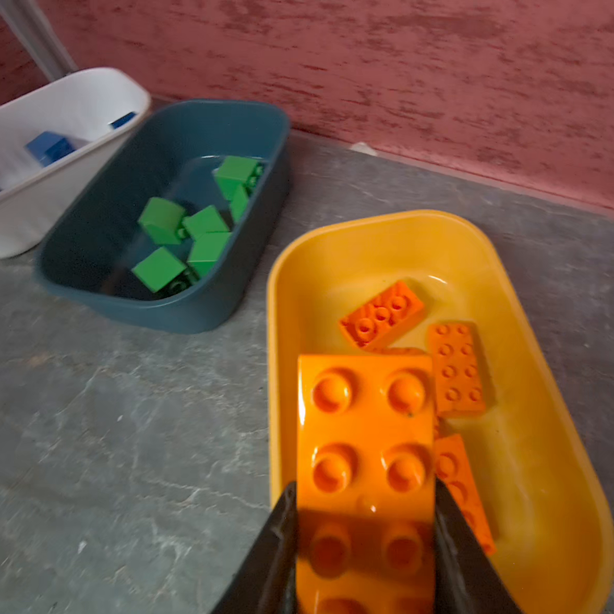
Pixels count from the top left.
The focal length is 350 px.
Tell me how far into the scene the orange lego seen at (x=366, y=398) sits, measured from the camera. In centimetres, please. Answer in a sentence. The estimated depth of the orange lego seen at (x=366, y=398) from the camera is 7.9 centimetres.
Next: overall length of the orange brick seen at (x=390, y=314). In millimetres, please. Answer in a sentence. Lengthwise, the orange brick seen at (x=390, y=314) comes in at around 64 millimetres.
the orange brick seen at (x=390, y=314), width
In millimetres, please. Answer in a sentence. Side to side, the width of the orange brick seen at (x=390, y=314) is about 36 millimetres.
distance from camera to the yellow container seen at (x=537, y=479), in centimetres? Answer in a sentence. The yellow container seen at (x=537, y=479) appears at a camera distance of 21.8 centimetres.
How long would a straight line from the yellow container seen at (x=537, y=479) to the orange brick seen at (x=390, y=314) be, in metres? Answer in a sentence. Measured in 3D, the distance from the yellow container seen at (x=537, y=479) to the orange brick seen at (x=390, y=314) is 0.143 metres.
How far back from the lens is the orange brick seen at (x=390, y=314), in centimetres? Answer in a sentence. The depth of the orange brick seen at (x=390, y=314) is 28.4 centimetres.
